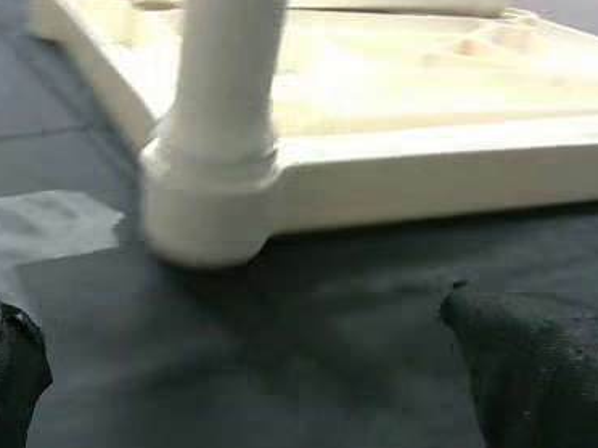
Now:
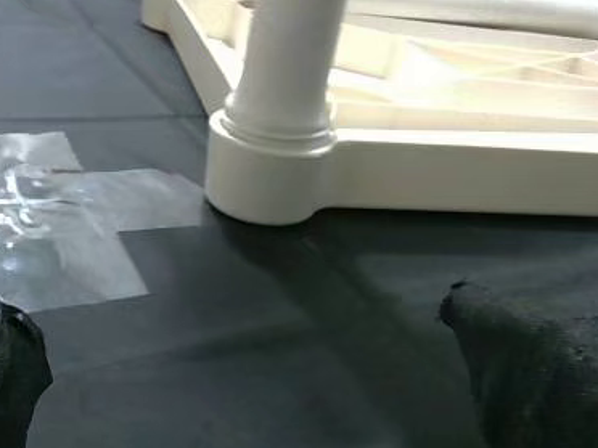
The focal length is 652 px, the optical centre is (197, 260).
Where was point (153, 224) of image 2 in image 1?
[51, 251]
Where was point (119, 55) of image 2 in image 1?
[29, 65]
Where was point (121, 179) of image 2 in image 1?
[20, 203]
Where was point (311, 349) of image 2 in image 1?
[212, 381]
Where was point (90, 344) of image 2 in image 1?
out of view
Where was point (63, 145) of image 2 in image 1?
out of view
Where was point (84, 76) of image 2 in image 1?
out of view
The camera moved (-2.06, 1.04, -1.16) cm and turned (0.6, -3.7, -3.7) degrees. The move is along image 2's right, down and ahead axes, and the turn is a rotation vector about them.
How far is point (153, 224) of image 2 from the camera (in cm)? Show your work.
Same point in image 1: (51, 251)
Lens distortion: small
Without the rotation = (51, 251) rotated by (-0.6, 3.7, 3.7) degrees = (95, 250)
Parallax in x = 95 - 153 = -58 px
Pixels from centre = 95 - 197 = -102 px
Depth = (focal length * move right - pixels from centre * move ahead) / parallax = (652 * (-2.06) - (-102) * (-1.16)) / (-58) = (-1343.12 - 118.32) / (-58) = -1461.44 / (-58) = 25.2 cm
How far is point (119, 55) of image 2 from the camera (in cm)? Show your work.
Same point in image 1: (29, 65)
Lens distortion: small
Without the rotation = (29, 65) rotated by (-0.6, 3.7, 3.7) degrees = (86, 66)
Parallax in x = 86 - 119 = -33 px
Pixels from centre = 86 - 197 = -111 px
Depth = (focal length * move right - pixels from centre * move ahead) / parallax = (652 * (-2.06) - (-111) * (-1.16)) / (-33) = (-1343.12 - 128.76) / (-33) = -1471.88 / (-33) = 44.6 cm
